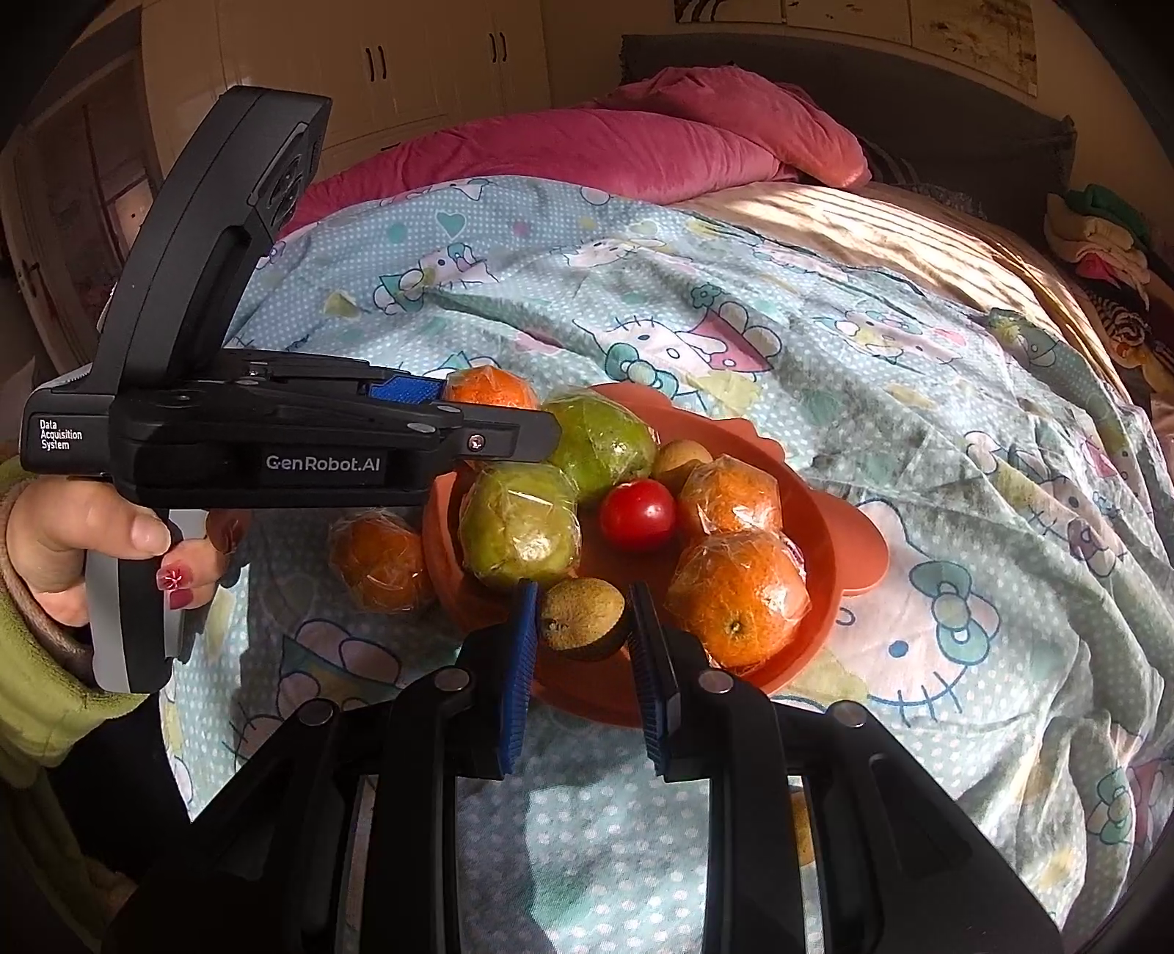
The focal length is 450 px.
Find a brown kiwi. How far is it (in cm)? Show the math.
Position in the image: (580, 616)
Edges: (540, 618), (621, 618)
Size in the image = 621 − 540 = 81 px
Physical size ≈ 2.0 cm
Distance from the camera = focal length × physical size ÷ size in the image = 450 × 2.0 ÷ 81 = 11.1 cm
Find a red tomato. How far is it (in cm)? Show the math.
Position in the image: (636, 514)
Edges: (598, 515), (677, 515)
Size in the image = 677 − 598 = 79 px
Physical size ≈ 2.7 cm
Distance from the camera = focal length × physical size ÷ size in the image = 450 × 2.7 ÷ 79 = 15.4 cm
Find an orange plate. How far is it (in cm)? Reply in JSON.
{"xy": [822, 543], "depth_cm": 13.3}
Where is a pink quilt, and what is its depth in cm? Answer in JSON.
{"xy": [573, 138], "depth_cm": 45.3}
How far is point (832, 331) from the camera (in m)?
0.260
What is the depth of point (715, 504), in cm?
14.2
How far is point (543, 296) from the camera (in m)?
0.303
